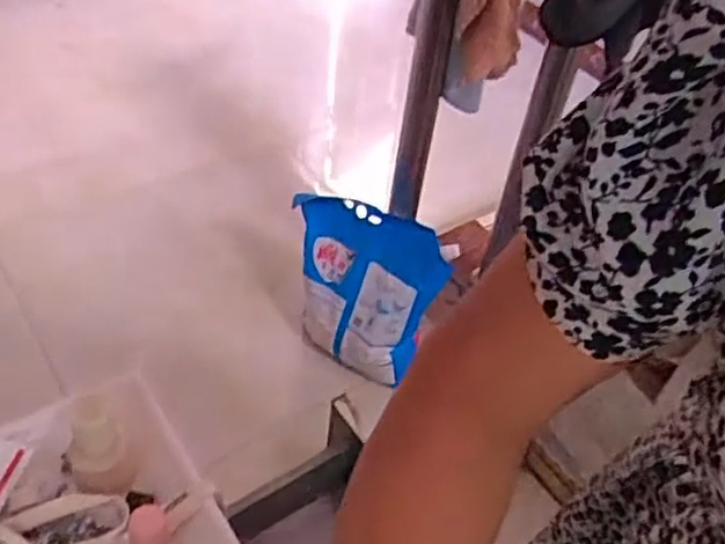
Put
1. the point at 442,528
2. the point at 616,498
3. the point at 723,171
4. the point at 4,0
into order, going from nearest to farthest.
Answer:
1. the point at 723,171
2. the point at 442,528
3. the point at 616,498
4. the point at 4,0

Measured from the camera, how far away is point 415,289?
4.293 feet

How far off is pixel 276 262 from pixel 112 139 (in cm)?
72.9

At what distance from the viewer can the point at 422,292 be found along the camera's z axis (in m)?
1.309

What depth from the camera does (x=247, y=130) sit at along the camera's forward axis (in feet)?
7.275

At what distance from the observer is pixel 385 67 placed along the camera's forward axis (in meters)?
2.253

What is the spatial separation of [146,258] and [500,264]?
1455 mm

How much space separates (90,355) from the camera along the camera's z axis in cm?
153.2

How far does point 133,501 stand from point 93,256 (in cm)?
122.6

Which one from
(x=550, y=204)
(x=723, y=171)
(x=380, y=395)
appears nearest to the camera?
(x=723, y=171)

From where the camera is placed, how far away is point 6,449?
20.81 inches

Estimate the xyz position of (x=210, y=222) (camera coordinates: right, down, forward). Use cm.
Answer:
(-36.8, -11.9, 177.7)

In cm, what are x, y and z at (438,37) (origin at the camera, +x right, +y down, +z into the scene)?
(11.5, -35.5, 111.4)

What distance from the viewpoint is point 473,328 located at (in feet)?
1.169

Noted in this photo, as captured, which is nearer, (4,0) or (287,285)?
(287,285)

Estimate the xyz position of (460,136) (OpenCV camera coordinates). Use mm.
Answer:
(224, -312, 1686)

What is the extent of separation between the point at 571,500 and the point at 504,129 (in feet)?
3.892

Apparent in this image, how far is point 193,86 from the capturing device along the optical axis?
2166 millimetres

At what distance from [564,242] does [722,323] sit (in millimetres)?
69

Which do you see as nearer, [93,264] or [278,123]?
[93,264]

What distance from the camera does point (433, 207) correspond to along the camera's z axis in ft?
5.882

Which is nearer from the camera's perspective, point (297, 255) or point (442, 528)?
point (442, 528)

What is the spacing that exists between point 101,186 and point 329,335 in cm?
70.0
